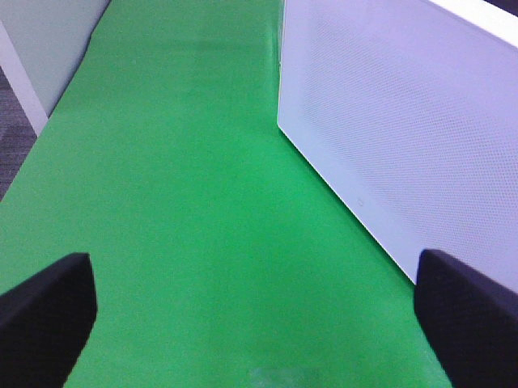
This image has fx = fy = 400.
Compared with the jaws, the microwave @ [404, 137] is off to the right.
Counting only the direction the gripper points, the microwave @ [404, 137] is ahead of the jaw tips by 20.7 cm.
